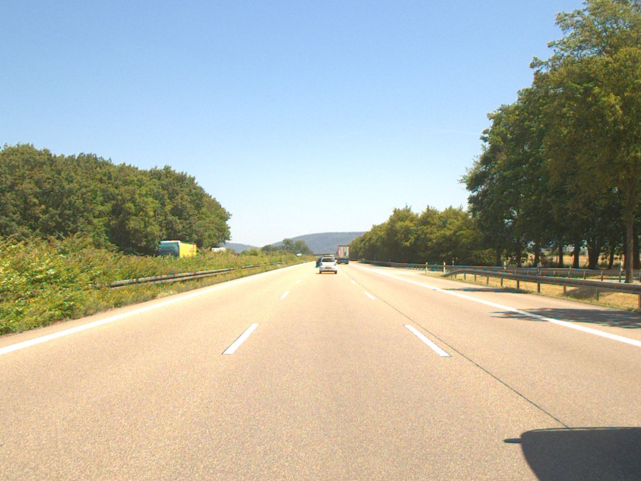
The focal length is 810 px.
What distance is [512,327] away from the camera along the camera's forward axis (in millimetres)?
17914

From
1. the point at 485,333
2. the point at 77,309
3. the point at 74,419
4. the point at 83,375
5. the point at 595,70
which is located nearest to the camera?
the point at 74,419

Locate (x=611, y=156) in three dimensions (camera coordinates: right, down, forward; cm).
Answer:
(1372, -376, 3787)

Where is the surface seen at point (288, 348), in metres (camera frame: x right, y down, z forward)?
(-0.53, 1.75, 13.73)

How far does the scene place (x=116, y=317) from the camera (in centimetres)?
2074

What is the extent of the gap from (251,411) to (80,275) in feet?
48.7

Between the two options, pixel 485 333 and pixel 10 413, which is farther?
pixel 485 333

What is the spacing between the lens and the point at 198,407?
8302 mm

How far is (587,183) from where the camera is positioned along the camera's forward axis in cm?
3851

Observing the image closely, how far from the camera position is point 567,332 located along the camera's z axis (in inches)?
666

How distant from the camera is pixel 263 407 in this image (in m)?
8.35

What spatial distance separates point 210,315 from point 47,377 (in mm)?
11294

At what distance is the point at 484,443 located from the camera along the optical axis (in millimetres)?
6644

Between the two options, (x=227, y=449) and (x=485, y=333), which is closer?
(x=227, y=449)

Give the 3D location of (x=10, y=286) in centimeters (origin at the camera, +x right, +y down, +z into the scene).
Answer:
(-648, 93, 1714)

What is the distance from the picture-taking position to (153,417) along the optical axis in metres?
7.79

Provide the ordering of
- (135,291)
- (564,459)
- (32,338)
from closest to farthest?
(564,459) < (32,338) < (135,291)

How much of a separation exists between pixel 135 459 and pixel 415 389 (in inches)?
163

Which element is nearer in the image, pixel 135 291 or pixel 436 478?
pixel 436 478

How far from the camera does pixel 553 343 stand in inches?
576

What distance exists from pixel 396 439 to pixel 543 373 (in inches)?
184

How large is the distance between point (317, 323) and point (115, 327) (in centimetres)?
457

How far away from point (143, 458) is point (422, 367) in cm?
592
